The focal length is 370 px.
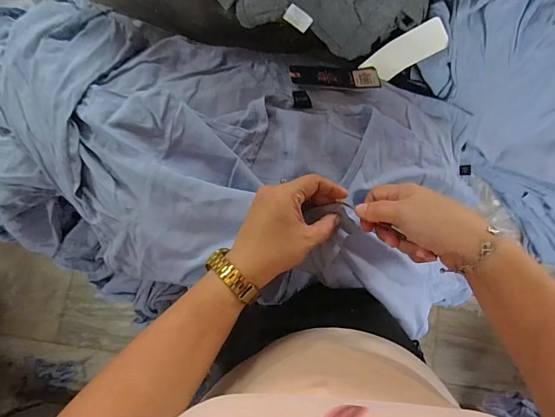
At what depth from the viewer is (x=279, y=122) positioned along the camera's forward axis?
453 millimetres

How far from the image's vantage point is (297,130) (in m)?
0.450

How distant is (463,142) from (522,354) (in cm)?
35.8

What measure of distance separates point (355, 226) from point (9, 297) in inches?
51.68

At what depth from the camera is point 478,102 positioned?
1.737 ft

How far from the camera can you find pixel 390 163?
46.7cm

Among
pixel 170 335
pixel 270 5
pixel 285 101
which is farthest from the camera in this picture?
pixel 285 101

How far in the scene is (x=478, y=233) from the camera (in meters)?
0.272

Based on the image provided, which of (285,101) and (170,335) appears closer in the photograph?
(170,335)

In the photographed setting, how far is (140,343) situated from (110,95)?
27.5 centimetres

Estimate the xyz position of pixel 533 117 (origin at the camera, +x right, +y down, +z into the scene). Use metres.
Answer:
(0.399, -0.142, 0.560)

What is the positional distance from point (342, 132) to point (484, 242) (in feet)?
0.786

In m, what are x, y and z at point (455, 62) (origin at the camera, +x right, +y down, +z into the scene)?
(0.240, -0.196, 0.493)

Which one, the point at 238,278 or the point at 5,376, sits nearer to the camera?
the point at 238,278

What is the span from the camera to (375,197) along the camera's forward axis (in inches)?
13.77

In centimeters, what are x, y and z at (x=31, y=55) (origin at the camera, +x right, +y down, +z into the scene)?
(-27.9, -17.3, 45.5)

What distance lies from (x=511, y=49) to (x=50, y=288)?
1375 millimetres

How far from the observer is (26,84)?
0.448 metres

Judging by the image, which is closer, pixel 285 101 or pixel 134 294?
pixel 285 101

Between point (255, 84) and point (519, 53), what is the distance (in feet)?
1.204

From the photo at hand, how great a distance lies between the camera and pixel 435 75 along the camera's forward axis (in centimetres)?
51.6

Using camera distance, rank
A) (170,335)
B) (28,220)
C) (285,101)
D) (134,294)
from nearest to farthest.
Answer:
(170,335)
(285,101)
(28,220)
(134,294)

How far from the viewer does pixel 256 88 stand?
471 mm
